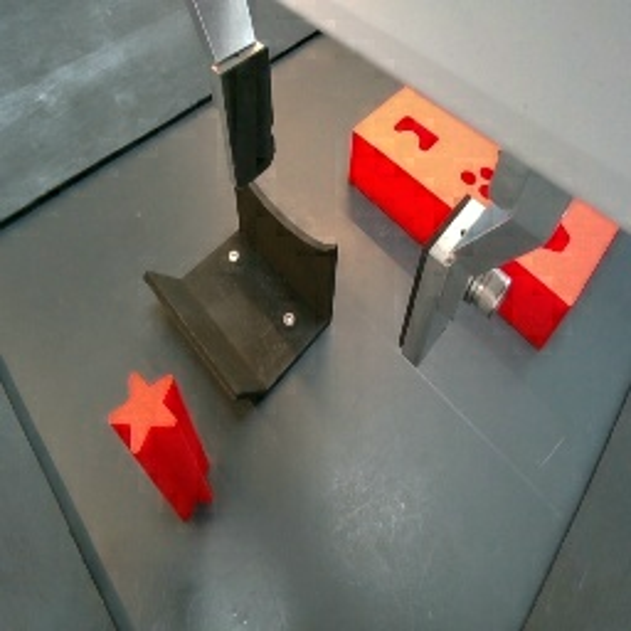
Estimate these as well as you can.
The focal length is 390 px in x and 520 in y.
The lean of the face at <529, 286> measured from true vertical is 0 deg.
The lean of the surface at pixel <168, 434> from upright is 5 deg.
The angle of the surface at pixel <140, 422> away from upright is 88 deg.
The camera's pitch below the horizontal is 55 deg.
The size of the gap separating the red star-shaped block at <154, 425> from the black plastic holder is 31 mm.
